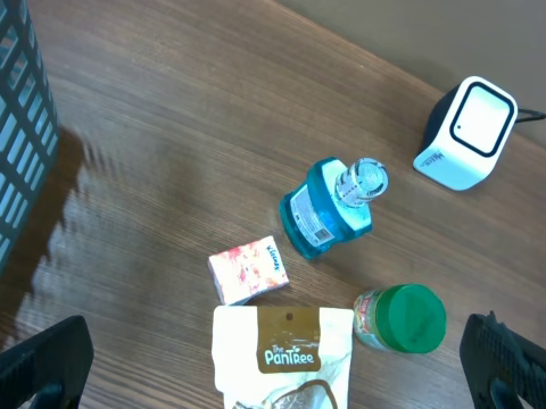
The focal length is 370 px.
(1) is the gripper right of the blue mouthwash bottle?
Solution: Nope.
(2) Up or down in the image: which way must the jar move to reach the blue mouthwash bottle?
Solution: Up.
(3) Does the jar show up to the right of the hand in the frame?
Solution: Yep.
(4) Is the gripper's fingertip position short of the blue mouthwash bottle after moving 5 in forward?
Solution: Yep.
